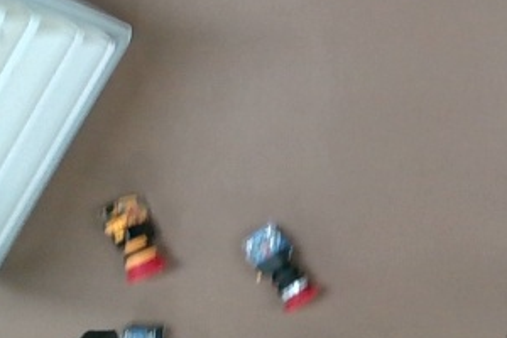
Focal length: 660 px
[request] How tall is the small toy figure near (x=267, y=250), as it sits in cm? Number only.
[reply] 3.1
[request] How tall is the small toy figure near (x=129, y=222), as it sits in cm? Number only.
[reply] 3.4
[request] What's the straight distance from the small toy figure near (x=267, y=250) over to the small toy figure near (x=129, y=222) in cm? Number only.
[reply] 13.1
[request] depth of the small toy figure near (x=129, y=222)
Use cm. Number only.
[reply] 60.2
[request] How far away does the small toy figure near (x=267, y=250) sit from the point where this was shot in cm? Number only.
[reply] 59.7
